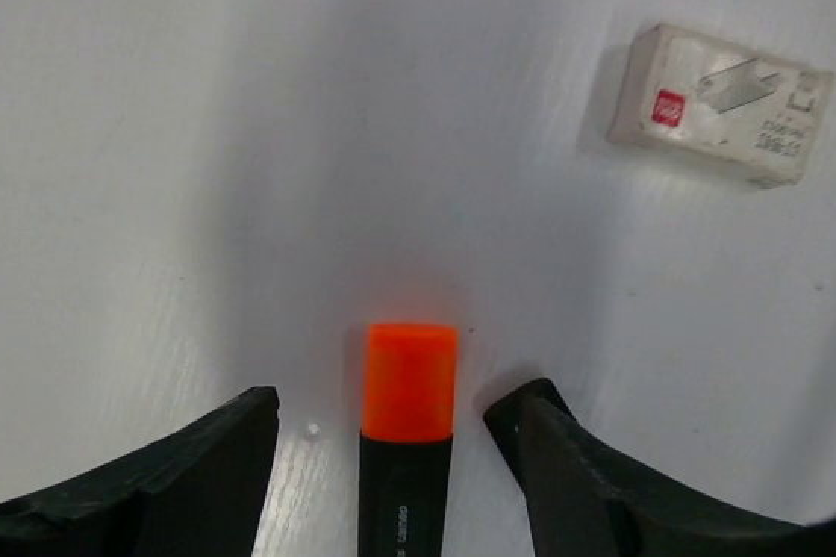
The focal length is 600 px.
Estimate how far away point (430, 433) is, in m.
0.170
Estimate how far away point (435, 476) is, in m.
0.173
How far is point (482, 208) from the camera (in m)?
0.174
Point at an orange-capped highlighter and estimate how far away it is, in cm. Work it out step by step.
Location: (409, 380)
Endpoints: (359, 484), (447, 490)
Size in the image = √((447 − 359)² + (490 − 484)²) = 88 px
Real size ≈ 2.6 cm
Depth = focal length × real size / size in the image = 600 × 2.6 / 88 = 17.7 cm
